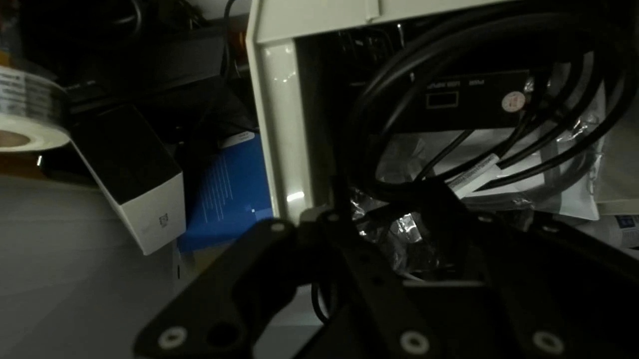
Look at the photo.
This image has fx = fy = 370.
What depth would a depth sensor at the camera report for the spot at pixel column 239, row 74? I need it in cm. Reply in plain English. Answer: It's 26.6 cm away.
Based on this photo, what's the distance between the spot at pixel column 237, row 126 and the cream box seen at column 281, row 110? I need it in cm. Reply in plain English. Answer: Straight line: 20.6 cm.
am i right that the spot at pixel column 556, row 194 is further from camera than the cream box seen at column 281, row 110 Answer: yes
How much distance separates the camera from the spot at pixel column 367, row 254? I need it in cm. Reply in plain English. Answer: Approximately 9.7 cm.
